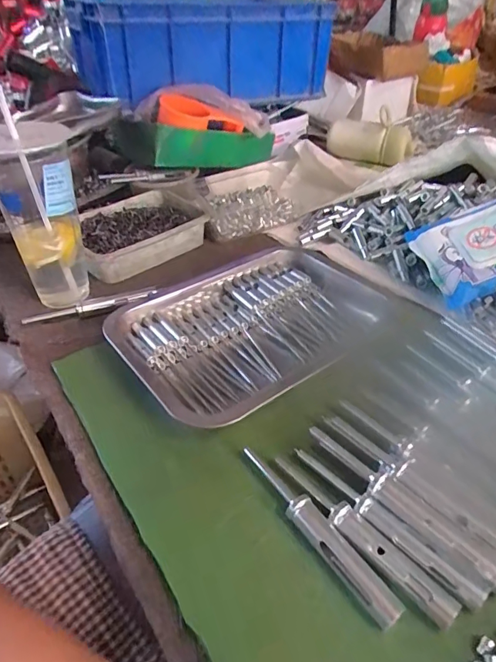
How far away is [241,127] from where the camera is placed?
728 mm

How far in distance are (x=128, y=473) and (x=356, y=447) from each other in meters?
0.174

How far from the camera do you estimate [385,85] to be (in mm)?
960

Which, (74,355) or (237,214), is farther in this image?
(237,214)

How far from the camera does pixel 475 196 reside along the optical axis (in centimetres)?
58.7

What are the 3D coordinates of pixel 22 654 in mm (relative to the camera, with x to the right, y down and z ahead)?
(-98, 141, 201)

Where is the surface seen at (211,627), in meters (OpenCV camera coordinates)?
(-0.021, 0.172, 0.268)

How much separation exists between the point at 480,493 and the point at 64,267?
1.493 feet

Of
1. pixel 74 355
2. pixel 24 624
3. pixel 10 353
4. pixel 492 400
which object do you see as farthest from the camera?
pixel 10 353

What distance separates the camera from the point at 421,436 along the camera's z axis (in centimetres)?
34.3

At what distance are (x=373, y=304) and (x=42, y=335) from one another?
0.348 metres

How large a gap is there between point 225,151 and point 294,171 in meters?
0.115

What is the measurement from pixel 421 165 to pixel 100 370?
1.601 feet

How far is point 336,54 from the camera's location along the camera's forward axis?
1.034m

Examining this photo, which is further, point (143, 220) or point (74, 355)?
point (143, 220)

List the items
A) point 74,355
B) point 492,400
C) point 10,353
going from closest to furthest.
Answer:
point 492,400 < point 74,355 < point 10,353

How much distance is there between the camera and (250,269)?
0.542 meters

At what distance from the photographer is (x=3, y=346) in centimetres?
102.7

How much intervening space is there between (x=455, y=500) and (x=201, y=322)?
28.0 cm

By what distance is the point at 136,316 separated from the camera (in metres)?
0.468

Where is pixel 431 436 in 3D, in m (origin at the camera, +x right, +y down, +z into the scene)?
(0.136, 0.079, 0.343)

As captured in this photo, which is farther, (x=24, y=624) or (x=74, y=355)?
(x=74, y=355)

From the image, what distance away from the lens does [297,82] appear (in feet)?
2.771
